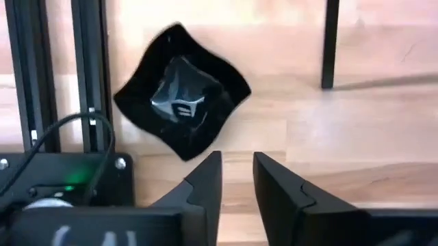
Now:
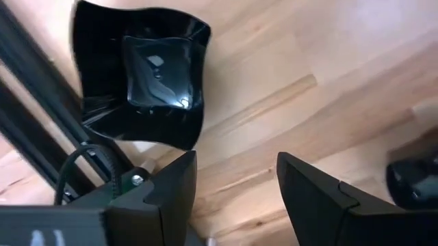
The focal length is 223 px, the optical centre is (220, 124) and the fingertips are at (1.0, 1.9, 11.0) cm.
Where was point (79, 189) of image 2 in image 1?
[51, 146]
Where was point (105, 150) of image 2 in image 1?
[109, 125]
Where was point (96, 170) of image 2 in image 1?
[84, 138]
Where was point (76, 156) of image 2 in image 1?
[75, 117]
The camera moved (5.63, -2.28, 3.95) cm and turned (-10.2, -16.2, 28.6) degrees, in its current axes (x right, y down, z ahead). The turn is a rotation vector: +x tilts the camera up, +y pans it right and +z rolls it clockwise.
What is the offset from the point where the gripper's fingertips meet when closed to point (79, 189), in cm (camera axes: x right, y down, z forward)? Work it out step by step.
Match in image 1: (51, 146)
Lens distortion: small
Without the rotation = (51, 146) rotated by (10.2, 16.2, -28.6) degrees = (152, 159)
Parallax in x = 152 − 79 = 73 px
Pixels from centre = 152 − 220 = -68 px
Depth = (focal length × move right − pixels from centre × move ahead) ÷ parallax = (223 × 5.63 − (-68) × 3.95) ÷ 73 = (1255.49 − (-268.6)) ÷ 73 = 1524.09 ÷ 73 = 20.9 cm
Right of the camera = (x − centre x) × depth ÷ focal length = (79 − 220) × 20.9 ÷ 223 = -13.2 cm
Down from the camera = (y − centre y) × depth ÷ focal length = (189 − 124) × 20.9 ÷ 223 = 6.1 cm
Offset = (right, down, depth) − fingertips = (-13.2, 6.1, 20.9) − (1.0, 1.9, 11.0) = (-14.2, 4.2, 9.9) cm
Would closing now pinch that exact spot? no
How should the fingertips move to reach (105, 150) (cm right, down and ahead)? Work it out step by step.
Match in image 1: (109, 125)
Lens distortion: small
Without the rotation = (109, 125) rotated by (10.2, 16.2, -28.6) degrees = (181, 122)
Parallax in x = 181 − 105 = 76 px
Pixels from centre = 181 − 220 = -39 px
Depth = (focal length × move right − pixels from centre × move ahead) ÷ parallax = (223 × 5.63 − (-39) × 3.95) ÷ 76 = (1255.49 − (-154.05)) ÷ 76 = 1409.54 ÷ 76 = 18.5 cm
Right of the camera = (x − centre x) × depth ÷ focal length = (105 − 220) × 18.5 ÷ 223 = -9.5 cm
Down from the camera = (y − centre y) × depth ÷ focal length = (150 − 124) × 18.5 ÷ 223 = 2.2 cm
Offset = (right, down, depth) − fingertips = (-9.5, 2.2, 18.5) − (1.0, 1.9, 11.0) = (-10.5, 0.3, 7.5) cm
Would closing now pinch that exact spot? no
